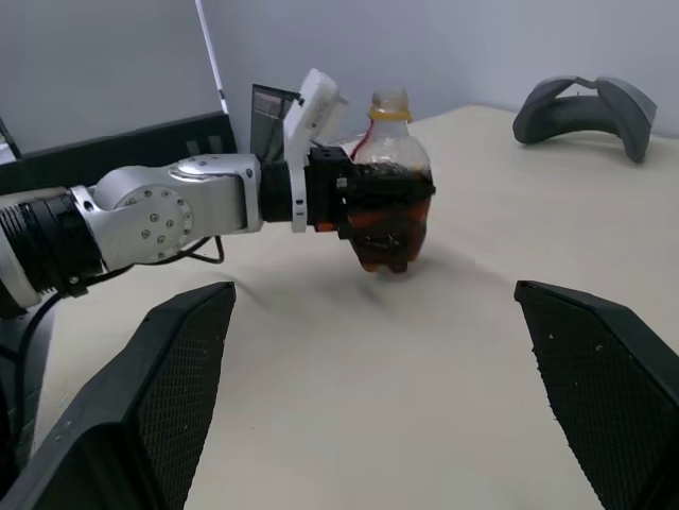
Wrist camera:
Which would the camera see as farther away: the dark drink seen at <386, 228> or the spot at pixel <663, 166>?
the spot at pixel <663, 166>
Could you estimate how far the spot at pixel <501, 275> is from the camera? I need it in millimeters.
353 mm
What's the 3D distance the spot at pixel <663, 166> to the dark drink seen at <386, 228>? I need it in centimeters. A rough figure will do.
40 cm
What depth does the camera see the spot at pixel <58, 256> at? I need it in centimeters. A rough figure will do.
26 cm
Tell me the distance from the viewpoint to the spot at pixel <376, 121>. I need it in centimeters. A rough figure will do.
32 cm
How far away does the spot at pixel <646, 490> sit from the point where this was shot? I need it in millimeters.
62 mm
